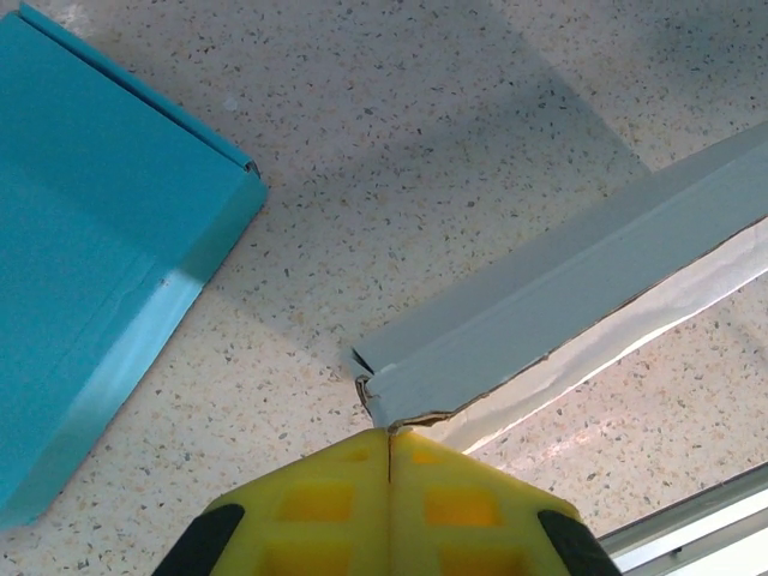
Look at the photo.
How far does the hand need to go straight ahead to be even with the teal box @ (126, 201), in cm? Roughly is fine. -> ~13 cm
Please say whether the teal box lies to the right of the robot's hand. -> no
